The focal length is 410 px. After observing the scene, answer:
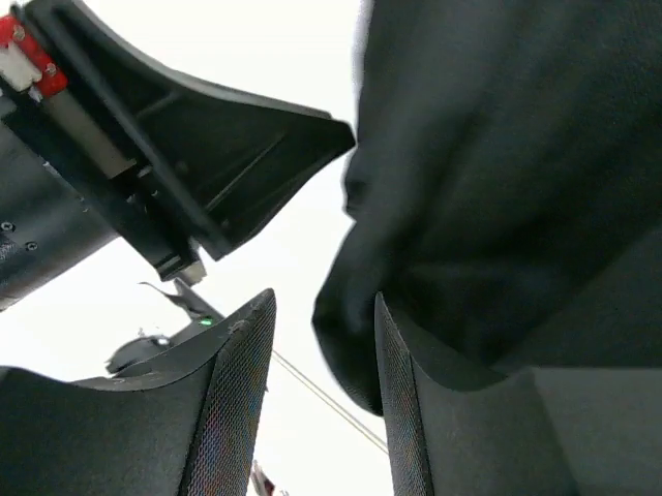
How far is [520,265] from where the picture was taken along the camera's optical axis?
6.23 inches

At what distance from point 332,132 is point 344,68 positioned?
0.041 meters

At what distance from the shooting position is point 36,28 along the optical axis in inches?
4.38

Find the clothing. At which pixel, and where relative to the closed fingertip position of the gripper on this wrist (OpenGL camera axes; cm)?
(497,156), offset (6.2, 5.1, 0.5)

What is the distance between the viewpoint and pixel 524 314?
16.0 centimetres

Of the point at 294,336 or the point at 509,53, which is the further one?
the point at 294,336

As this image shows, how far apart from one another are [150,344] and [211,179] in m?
0.414

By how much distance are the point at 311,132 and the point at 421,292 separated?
8.4 cm

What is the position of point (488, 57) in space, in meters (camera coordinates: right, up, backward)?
(0.050, 0.063, -0.136)

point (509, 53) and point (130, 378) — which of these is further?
point (509, 53)

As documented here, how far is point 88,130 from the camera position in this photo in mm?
127

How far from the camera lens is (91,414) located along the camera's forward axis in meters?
0.045

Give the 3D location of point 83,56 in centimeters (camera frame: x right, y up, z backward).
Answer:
(-7.5, 5.5, -11.8)

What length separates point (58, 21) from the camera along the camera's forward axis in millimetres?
112

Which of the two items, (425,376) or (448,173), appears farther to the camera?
(448,173)

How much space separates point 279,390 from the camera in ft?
1.698

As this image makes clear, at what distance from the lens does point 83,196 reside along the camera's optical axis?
0.131 m

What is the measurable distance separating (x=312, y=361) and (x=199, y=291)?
8.80 inches
